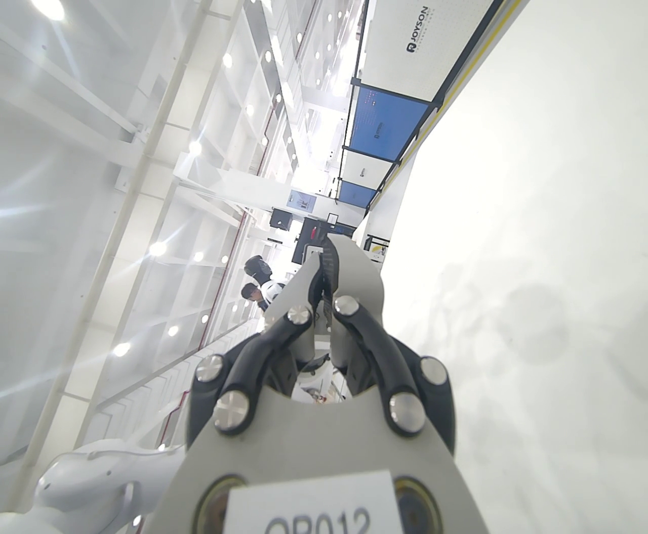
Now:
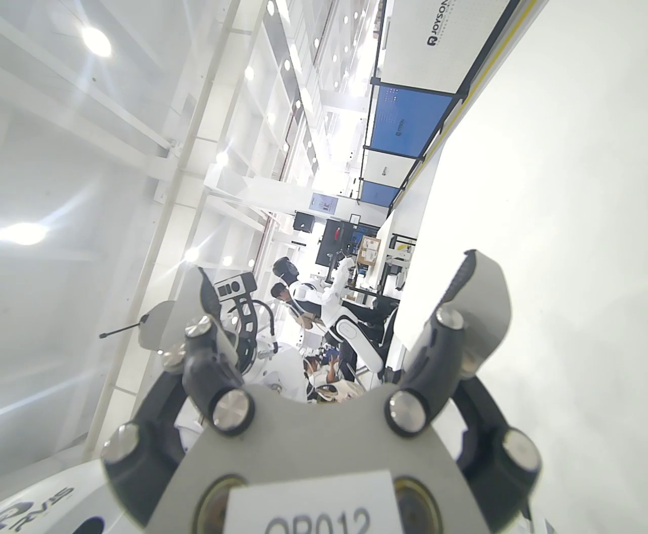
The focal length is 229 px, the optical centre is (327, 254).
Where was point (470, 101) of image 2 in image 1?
[445, 110]
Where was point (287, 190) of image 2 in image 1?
[265, 186]
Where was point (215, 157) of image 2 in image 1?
[188, 145]
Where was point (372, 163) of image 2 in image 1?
[351, 163]
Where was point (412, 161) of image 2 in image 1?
[389, 164]
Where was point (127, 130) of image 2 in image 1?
[85, 109]
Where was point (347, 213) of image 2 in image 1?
[325, 212]
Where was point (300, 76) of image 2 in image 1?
[282, 69]
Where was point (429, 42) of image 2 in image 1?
[408, 49]
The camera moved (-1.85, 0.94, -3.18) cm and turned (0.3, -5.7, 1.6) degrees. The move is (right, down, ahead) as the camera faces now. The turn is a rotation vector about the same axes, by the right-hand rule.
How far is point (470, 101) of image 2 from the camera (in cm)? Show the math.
Match in image 1: (445, 110)
Lens distortion: small
Corrected for the turn = (445, 110) rotated by (-0.3, 5.7, -1.6) degrees = (471, 100)
Disparity in x = 471 − 470 = 1 px, too small to triangulate
Depth ≈ 250.6 cm
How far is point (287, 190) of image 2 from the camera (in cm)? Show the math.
Match in image 1: (265, 186)
Lens distortion: small
Corrected for the turn = (265, 186) rotated by (-0.3, 5.7, -1.6) degrees = (287, 190)
Disparity in x = 287 − 287 = 0 px, too small to triangulate
Depth ≈ 623.0 cm
